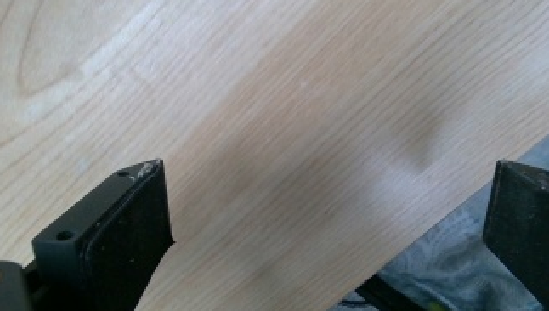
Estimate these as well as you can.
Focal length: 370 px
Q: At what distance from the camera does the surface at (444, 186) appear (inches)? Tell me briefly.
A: Along the camera's viewing axis, the surface at (444, 186) is 4.8 inches out.
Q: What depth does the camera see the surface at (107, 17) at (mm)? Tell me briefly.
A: The range from the camera to the surface at (107, 17) is 115 millimeters.
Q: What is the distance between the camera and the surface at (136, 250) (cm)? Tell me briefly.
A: From where the picture was taken, the surface at (136, 250) is about 8.2 centimeters away.
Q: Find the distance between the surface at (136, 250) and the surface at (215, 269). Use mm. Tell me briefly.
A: Measured point to point, the surface at (136, 250) and the surface at (215, 269) are 62 millimeters apart.
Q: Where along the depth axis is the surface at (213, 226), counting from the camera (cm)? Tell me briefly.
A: The camera is separated from the surface at (213, 226) by 13.4 centimeters.
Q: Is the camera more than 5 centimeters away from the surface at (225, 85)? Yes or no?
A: yes
